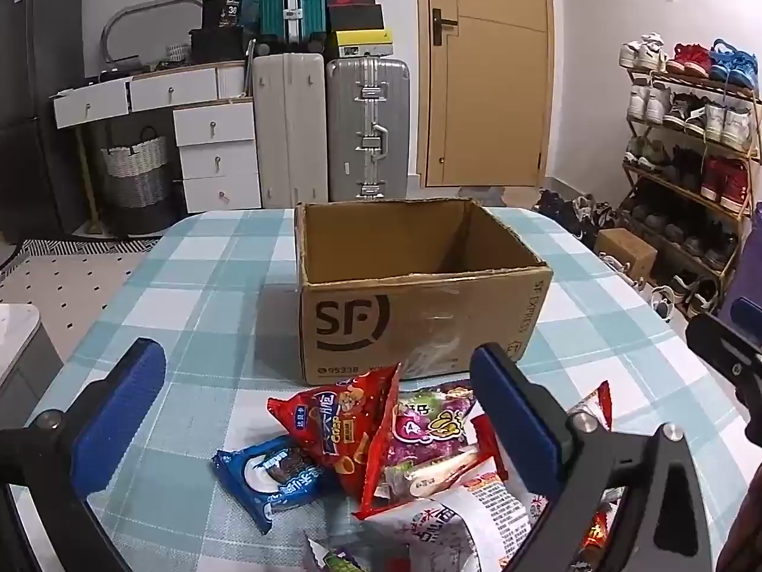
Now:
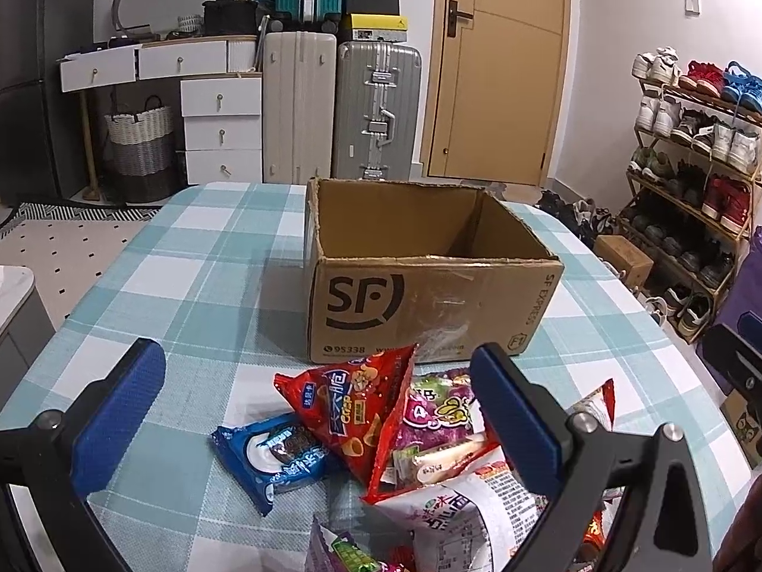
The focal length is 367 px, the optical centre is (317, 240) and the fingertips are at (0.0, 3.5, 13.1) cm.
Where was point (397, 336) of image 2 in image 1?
[390, 354]
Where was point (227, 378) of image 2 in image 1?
[227, 404]
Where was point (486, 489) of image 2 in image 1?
[473, 501]
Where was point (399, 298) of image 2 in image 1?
[386, 317]
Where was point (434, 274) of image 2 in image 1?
[418, 291]
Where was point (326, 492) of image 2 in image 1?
[325, 508]
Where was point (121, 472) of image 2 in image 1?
[129, 493]
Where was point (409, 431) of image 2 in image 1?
[401, 447]
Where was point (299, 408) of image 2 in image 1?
[293, 430]
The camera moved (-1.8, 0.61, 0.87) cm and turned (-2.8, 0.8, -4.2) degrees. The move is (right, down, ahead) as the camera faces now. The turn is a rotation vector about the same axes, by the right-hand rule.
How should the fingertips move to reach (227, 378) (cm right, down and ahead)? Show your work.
Match in image 1: (227, 404)
Lens distortion: too large to triangulate
Depth by eye ~ 31.1 cm
Right of the camera ~ -8.3 cm
Down from the camera ~ 12.6 cm
Offset = (right, down, depth) - fingertips = (-8.3, 12.6, 31.1) - (0.0, 3.5, 13.1) = (-8.3, 9.1, 18.0) cm
Between the fingers? no
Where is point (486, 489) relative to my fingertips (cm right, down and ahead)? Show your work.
Match in image 1: (473, 501)
Lens distortion: too large to triangulate
Depth by eye ~ 14.1 cm
Right of the camera ~ 8.7 cm
Down from the camera ~ 12.8 cm
Offset = (right, down, depth) - fingertips = (8.7, 12.8, 14.1) - (0.0, 3.5, 13.1) = (8.7, 9.3, 1.0) cm
Between the fingers? no
